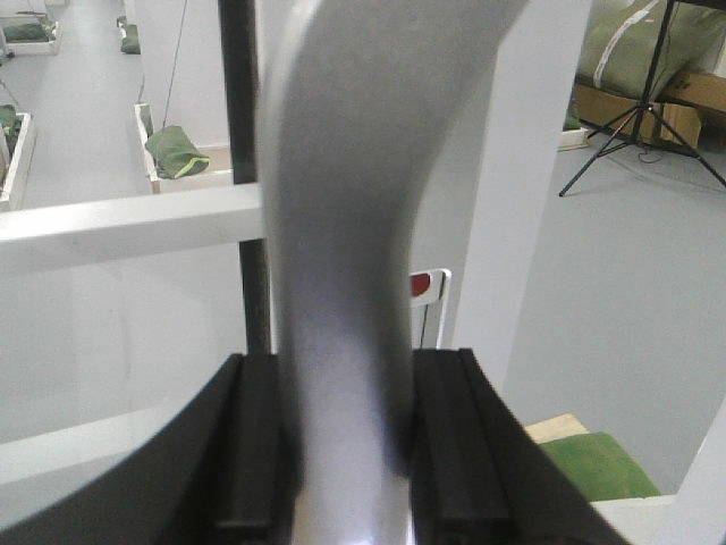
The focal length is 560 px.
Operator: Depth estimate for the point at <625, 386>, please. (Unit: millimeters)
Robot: 1431
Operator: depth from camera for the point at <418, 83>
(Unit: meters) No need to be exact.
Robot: 0.07
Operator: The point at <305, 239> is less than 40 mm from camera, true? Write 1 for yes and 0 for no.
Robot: 0
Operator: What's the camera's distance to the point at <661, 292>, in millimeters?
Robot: 1808
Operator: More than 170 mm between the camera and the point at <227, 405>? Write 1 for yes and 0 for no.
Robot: 0
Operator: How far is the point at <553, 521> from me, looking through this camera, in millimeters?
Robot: 71
